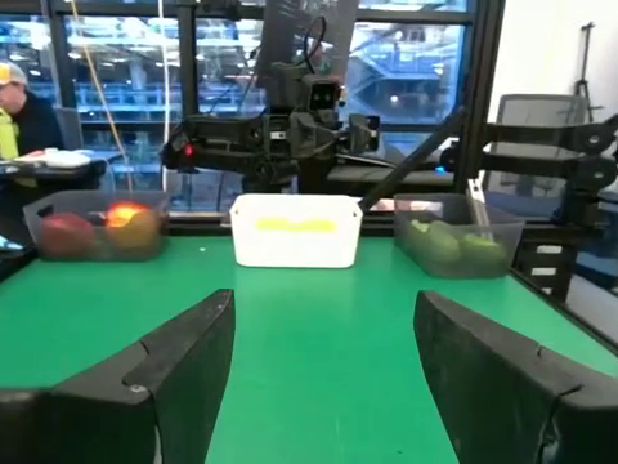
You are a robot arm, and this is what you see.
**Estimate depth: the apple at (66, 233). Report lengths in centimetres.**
~59.0 cm

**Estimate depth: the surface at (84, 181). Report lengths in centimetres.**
~187.4 cm

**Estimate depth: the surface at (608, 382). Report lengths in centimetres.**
~6.4 cm

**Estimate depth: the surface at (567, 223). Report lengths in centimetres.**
~81.3 cm

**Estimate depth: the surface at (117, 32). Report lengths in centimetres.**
~293.7 cm

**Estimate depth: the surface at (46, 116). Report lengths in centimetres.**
~211.8 cm

